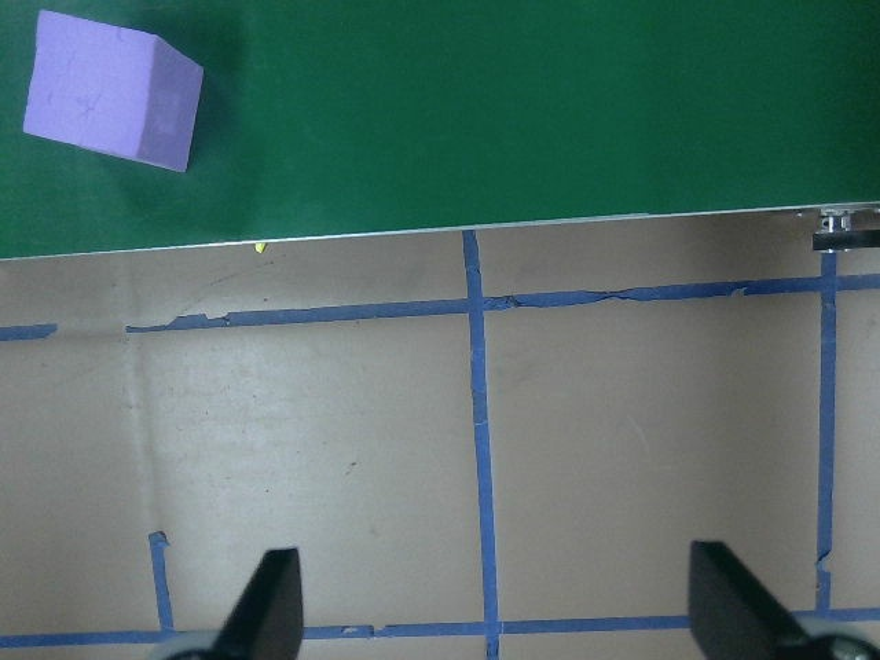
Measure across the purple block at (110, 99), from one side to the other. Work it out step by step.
Physical size ≈ 6.3 cm
Edges: (99, 151), (126, 28)
Apparent size = √((126 − 99)² + (151 − 28)²) = 126 px
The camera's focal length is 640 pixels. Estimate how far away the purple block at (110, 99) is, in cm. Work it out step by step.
Depth = focal length × physical size / apparent size = 640 × 6.3 / 126 = 32.0 cm
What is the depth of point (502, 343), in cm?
44.8
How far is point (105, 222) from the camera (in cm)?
37.4
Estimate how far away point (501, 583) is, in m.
0.471
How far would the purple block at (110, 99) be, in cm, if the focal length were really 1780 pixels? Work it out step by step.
Depth = focal length × physical size / apparent size = 1780 × 6.3 / 126 = 89.0 cm
